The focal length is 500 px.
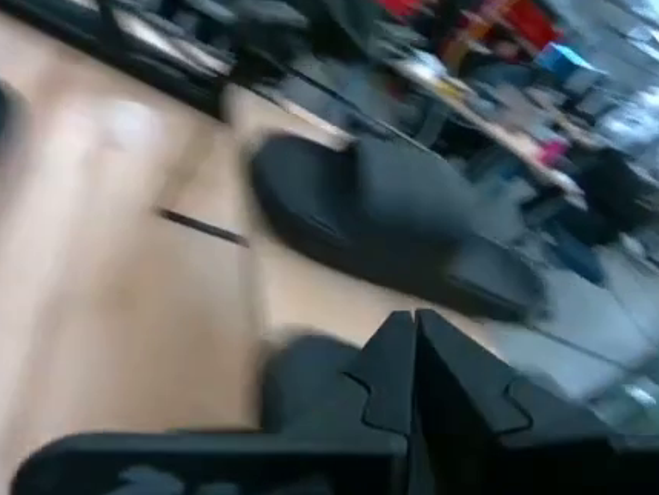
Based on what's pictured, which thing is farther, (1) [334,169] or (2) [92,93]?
(2) [92,93]

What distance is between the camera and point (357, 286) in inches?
11.51

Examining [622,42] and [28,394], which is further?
[622,42]

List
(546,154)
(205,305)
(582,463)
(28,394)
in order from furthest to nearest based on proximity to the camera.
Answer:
(546,154) → (205,305) → (28,394) → (582,463)

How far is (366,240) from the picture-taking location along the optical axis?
282mm

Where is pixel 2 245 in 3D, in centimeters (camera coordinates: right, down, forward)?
(-22.2, -0.2, 35.1)

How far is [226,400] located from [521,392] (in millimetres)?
334

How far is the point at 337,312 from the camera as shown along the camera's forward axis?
0.269 metres

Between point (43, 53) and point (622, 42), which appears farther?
point (622, 42)

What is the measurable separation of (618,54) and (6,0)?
4.508m

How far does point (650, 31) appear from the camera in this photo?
3.750 metres

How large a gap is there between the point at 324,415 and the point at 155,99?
0.601m

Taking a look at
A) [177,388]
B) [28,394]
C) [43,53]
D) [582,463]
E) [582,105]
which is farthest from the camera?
[582,105]

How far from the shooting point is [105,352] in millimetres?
341

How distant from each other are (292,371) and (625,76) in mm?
4684

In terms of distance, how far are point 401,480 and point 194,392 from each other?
1.152 feet

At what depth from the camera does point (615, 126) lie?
320.6 cm

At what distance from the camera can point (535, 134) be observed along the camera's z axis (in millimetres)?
2764

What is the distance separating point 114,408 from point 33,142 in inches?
9.80

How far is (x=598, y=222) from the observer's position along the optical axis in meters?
2.995

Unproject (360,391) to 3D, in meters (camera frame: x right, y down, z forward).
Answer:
(0.004, 0.020, 0.067)

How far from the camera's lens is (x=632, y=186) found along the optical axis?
283.0cm

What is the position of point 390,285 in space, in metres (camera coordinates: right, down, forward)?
(0.038, 0.023, 0.304)
